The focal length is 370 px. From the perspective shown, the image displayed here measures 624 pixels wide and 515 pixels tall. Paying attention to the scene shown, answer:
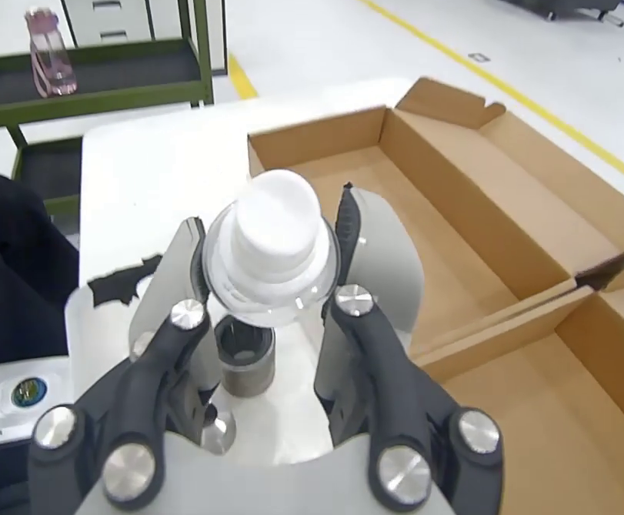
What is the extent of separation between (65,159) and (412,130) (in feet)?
4.091

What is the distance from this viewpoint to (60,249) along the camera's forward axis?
0.709m

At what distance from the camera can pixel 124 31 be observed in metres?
1.617

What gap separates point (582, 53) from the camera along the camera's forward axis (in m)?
2.377

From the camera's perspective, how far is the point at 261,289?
0.097 m

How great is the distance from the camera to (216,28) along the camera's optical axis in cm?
175.7

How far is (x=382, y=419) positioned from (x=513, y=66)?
8.759 feet

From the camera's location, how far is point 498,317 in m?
0.315

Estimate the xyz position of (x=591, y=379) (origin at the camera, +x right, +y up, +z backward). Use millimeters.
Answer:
(256, -113, -354)

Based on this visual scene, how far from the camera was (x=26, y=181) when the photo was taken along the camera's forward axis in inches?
43.14

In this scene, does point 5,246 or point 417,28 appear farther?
point 417,28

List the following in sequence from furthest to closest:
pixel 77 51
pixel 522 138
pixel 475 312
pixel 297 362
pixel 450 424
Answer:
pixel 77 51 → pixel 522 138 → pixel 475 312 → pixel 297 362 → pixel 450 424

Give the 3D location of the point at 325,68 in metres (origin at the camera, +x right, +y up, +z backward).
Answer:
(0.069, 1.065, -1.994)

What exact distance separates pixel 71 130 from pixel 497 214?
166.1cm

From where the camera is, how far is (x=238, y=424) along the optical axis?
12.45 inches

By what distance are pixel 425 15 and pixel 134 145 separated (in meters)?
2.913

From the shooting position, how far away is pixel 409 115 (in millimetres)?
511

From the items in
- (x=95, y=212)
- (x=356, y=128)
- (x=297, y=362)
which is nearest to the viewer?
(x=297, y=362)

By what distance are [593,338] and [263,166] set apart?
40.3 cm

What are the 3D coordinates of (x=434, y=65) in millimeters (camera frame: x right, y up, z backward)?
(716, 1131, -2100)

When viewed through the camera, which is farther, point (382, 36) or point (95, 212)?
point (382, 36)

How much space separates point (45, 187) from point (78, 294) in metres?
1.110

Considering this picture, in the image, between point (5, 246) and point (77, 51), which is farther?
point (77, 51)
